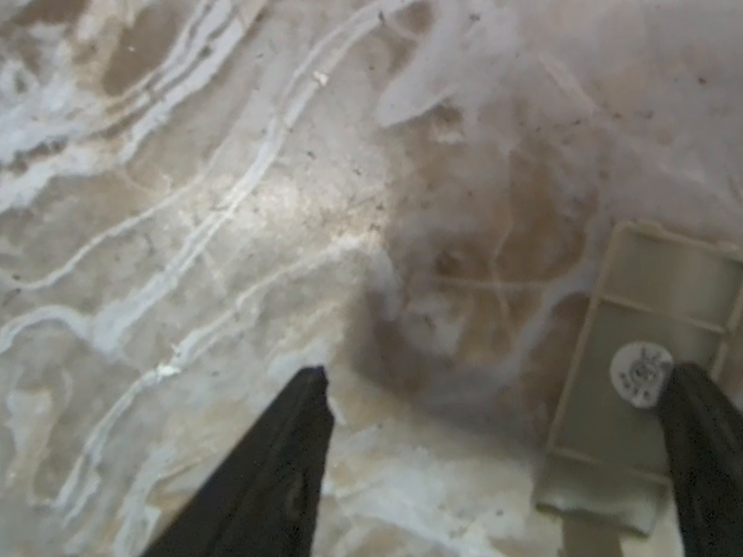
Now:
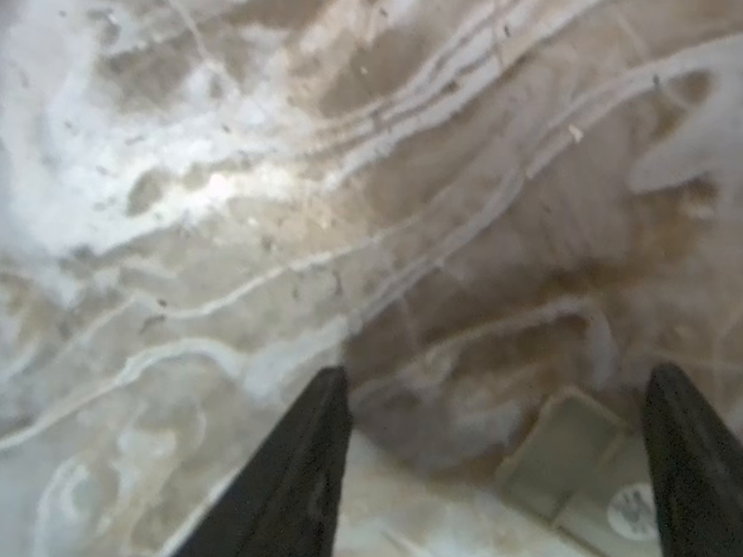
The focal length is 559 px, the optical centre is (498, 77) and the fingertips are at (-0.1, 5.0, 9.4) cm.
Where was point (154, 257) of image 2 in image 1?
[3, 238]
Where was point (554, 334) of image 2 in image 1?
[343, 271]
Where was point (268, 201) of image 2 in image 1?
[79, 177]
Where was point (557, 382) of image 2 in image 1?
[354, 316]
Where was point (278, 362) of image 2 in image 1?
[115, 320]
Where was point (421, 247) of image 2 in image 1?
[210, 202]
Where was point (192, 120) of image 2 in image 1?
[7, 114]
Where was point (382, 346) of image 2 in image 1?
[197, 298]
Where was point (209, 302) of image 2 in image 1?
[52, 273]
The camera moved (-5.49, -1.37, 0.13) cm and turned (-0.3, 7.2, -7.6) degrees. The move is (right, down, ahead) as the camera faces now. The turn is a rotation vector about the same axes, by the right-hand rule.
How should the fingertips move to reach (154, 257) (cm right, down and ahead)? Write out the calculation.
In image 1: (3, 238)
Lens distortion: small
With the camera's turn undone = (3, 238) rotated by (0.3, -7.2, 7.6) degrees = (-158, 176)
Parallax in x = -158 - 154 = -312 px
Pixels from centre = -158 - 498 = -656 px
Depth = (focal length * move right - pixels from centre * move ahead) / parallax = (559 * (-5.49) - (-656) * 0.13) / (-312) = (-3068.91 - (-85.28)) / (-312) = -2983.63 / (-312) = 9.6 cm
Right of the camera ≈ -5.9 cm
Down from the camera ≈ 2.9 cm
From the fingertips = (right, down, depth) - fingertips = (-5.9, 2.9, 9.6) - (-0.1, 5.0, 9.4) = (-5.8, -2.1, 0.2) cm
Would closing now pinch that exact spot? no
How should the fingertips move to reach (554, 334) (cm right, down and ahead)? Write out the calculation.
In image 1: (343, 271)
Lens distortion: small
With the camera's turn undone = (343, 271) rotated by (0.3, -7.2, 7.6) degrees = (239, 249)
Parallax in x = 239 - 554 = -315 px
Pixels from centre = 239 - 498 = -259 px
Depth = (focal length * move right - pixels from centre * move ahead) / parallax = (559 * (-5.49) - (-259) * 0.13) / (-315) = (-3068.91 - (-33.67)) / (-315) = -3035.24 / (-315) = 9.6 cm
Right of the camera ≈ 1.0 cm
Down from the camera ≈ 4.2 cm
From the fingertips = (right, down, depth) - fingertips = (1.0, 4.2, 9.6) - (-0.1, 5.0, 9.4) = (1.1, -0.8, 0.2) cm
Would closing now pinch that exact spot? maybe
